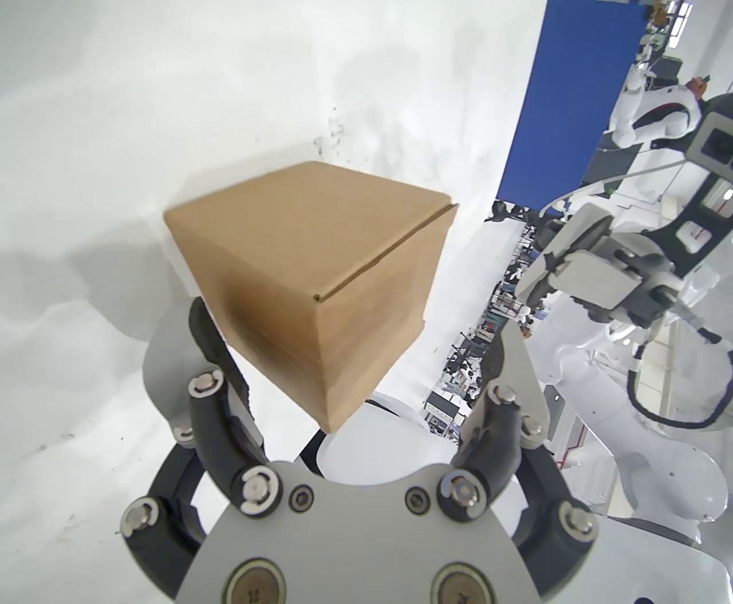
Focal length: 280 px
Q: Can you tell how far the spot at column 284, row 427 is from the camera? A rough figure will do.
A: The depth is 25cm.
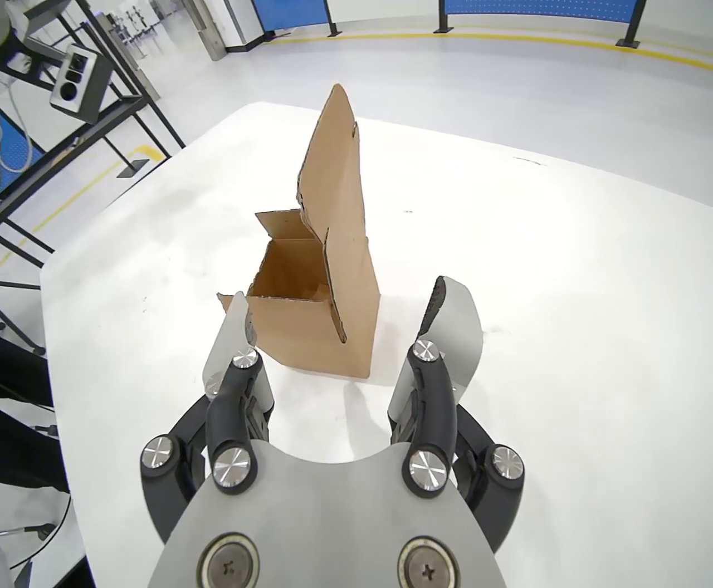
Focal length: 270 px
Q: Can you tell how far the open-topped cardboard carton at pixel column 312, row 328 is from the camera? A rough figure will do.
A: The depth is 16cm.
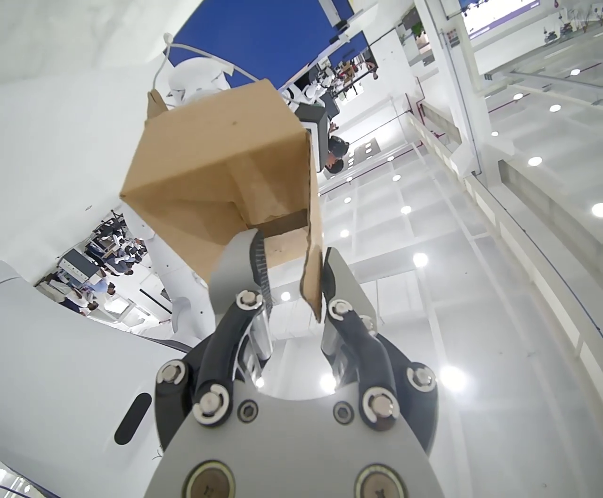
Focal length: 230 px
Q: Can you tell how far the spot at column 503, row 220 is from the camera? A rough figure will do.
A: The depth is 454cm.
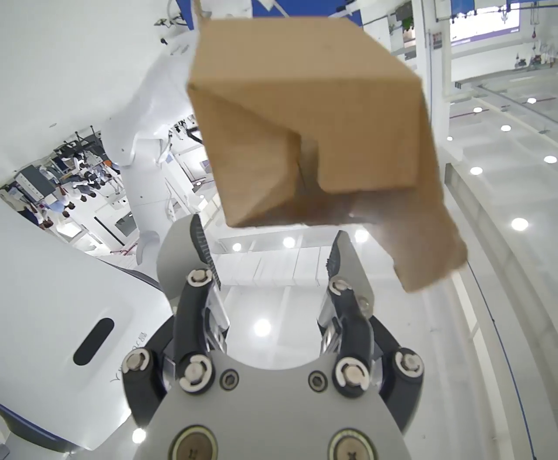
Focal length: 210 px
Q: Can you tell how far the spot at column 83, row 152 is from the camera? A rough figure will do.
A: The depth is 454cm.
